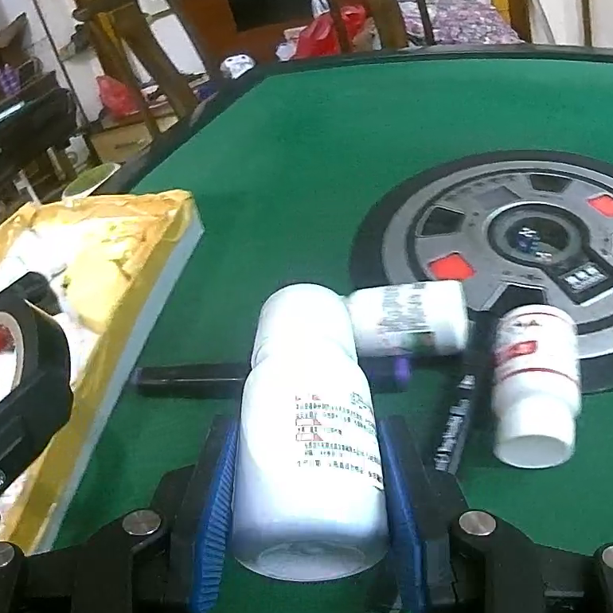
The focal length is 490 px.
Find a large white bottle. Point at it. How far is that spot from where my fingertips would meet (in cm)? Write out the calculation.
Where the fingertips would meet: pixel (305, 445), depth ≈ 12.9 cm
Large white bottle: pixel (306, 447), depth ≈ 10.1 cm
Ahead = object depth − fingertip depth = 10.1 − 12.9 = -2.8 cm
Right of the fingertips ≈ 0.0 cm
Down from the fingertips ≈ -0.8 cm
Total distance = √(ahead² + right² + down²) = √((-2.8)² + 0.0² + (-0.8)²) = 2.9 cm
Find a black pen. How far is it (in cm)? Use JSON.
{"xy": [190, 378], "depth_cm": 24.4}
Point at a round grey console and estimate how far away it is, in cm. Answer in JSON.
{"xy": [537, 255], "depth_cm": 25.9}
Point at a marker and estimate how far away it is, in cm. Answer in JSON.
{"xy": [453, 421], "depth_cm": 18.6}
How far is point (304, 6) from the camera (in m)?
2.013
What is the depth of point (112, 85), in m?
2.393
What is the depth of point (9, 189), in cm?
175.6
